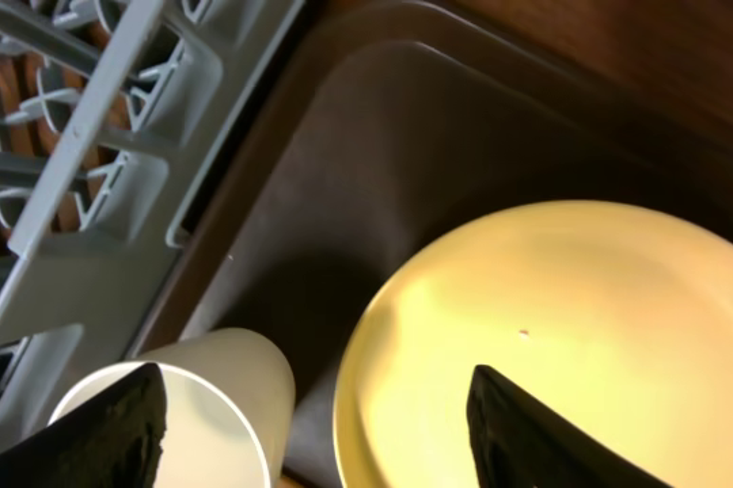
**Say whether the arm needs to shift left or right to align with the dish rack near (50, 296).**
Left.

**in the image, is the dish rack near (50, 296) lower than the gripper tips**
No.

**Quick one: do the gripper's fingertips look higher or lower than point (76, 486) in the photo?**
Higher.

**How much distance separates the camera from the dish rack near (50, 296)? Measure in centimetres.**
14.0 cm.

